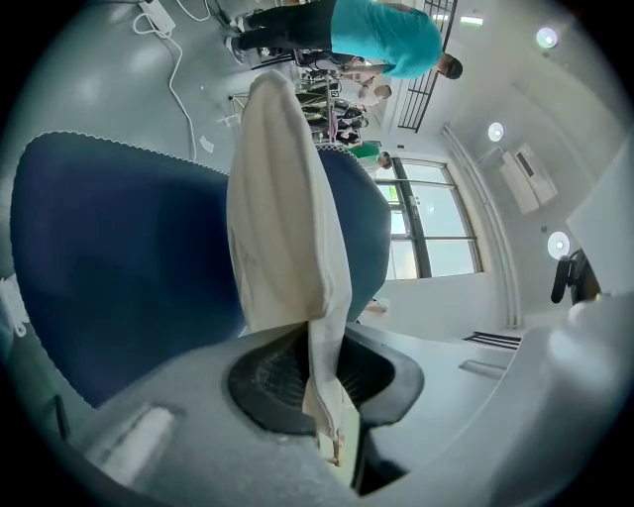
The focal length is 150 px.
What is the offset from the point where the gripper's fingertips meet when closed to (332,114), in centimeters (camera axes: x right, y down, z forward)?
(7.2, -83.2, 55.7)

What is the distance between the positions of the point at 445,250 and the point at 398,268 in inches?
52.49

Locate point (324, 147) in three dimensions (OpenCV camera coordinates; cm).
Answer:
(1.1, -18.9, 23.7)

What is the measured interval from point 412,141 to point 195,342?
5.639 m

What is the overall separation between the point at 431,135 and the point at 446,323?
5.543 m

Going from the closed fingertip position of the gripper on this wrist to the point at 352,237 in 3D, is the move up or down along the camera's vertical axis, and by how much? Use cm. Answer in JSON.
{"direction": "up", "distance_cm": 8.7}

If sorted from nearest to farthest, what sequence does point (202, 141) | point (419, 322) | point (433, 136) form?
point (202, 141)
point (419, 322)
point (433, 136)

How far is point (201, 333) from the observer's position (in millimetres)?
184

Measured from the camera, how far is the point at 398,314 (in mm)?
2325

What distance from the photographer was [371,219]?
338 millimetres

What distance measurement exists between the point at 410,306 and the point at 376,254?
2650 millimetres

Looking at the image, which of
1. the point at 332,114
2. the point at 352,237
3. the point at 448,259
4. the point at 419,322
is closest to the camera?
the point at 352,237

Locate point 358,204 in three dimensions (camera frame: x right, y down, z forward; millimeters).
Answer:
(86, -103, 311)

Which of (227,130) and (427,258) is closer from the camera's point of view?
(227,130)

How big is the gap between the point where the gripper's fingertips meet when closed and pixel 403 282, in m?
2.856

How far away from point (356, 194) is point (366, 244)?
0.394 feet

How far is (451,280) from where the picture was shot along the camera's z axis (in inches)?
92.99

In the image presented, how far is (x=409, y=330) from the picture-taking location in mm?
2226

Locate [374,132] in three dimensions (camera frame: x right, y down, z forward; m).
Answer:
(1.690, -3.583, 3.610)

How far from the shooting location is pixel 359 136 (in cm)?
328.7

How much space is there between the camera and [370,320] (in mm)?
1515

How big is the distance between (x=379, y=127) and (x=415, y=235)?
3574mm

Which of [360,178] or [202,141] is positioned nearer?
[360,178]

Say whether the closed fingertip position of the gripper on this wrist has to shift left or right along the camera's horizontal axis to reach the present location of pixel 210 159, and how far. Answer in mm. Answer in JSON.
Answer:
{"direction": "left", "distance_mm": 580}

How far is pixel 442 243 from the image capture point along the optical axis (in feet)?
9.533

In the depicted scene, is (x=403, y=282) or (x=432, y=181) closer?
(x=403, y=282)

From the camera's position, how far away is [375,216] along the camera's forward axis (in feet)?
1.119
